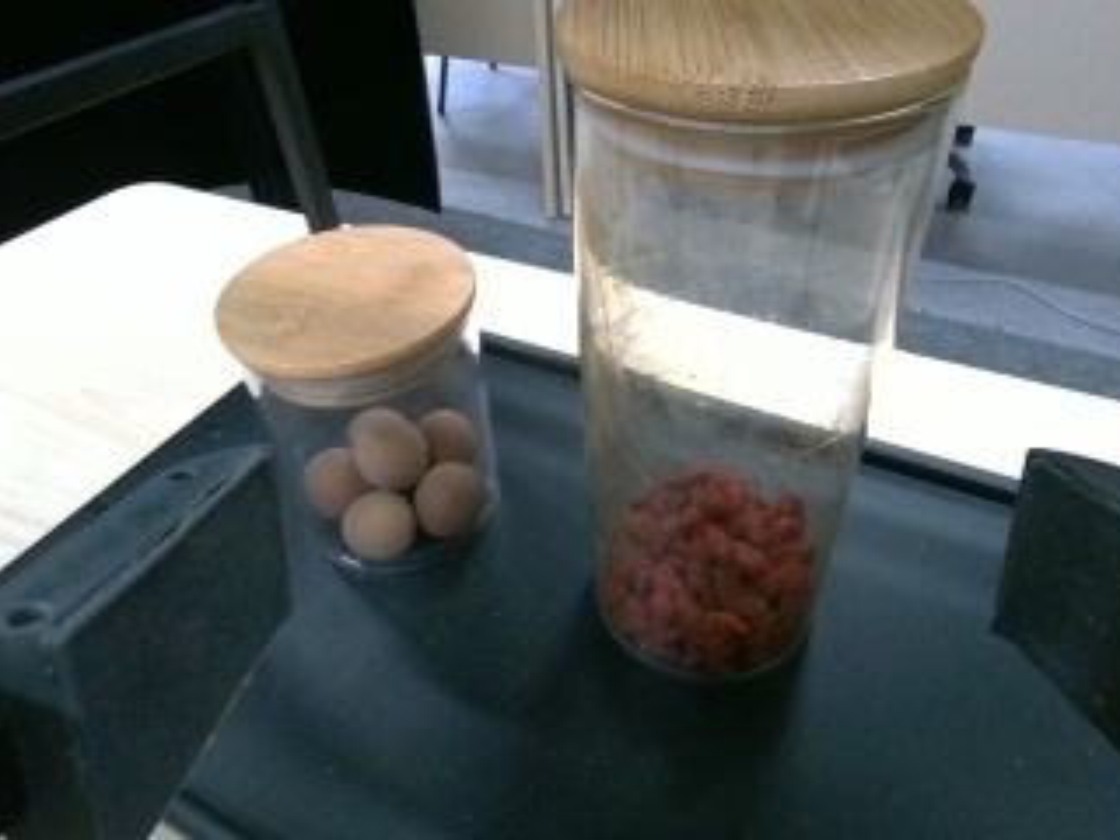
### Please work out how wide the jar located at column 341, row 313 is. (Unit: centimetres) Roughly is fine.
Around 6 cm.

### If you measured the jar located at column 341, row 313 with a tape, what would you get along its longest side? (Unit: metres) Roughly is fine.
Around 0.10 m.

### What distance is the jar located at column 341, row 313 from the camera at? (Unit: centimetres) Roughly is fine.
Around 19 cm.

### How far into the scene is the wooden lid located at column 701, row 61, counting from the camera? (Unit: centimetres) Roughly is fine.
Around 11 cm.

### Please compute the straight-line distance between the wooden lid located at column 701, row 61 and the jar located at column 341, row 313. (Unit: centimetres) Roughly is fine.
Around 12 cm.

